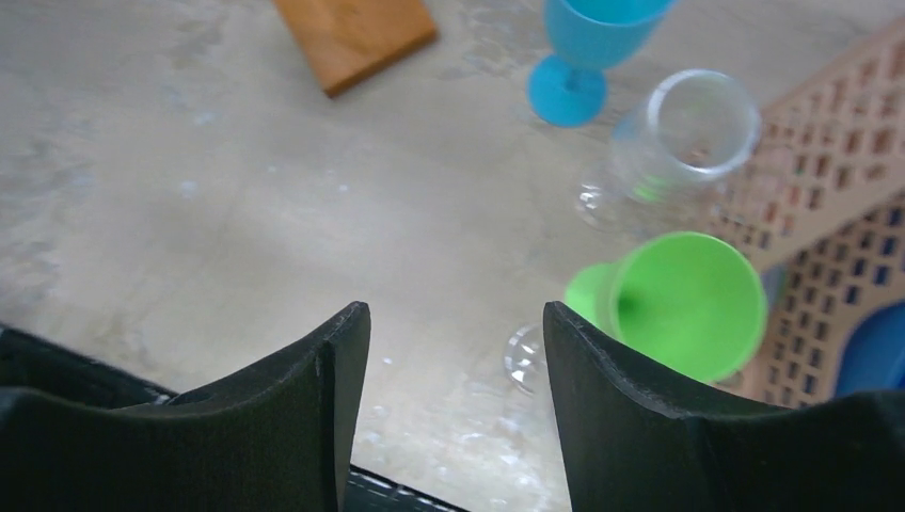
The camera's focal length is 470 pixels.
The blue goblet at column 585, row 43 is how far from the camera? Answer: 0.292m
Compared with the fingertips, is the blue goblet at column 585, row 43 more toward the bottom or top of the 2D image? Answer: top
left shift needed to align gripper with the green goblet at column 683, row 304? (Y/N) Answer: N
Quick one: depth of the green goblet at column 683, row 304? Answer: 0.310m
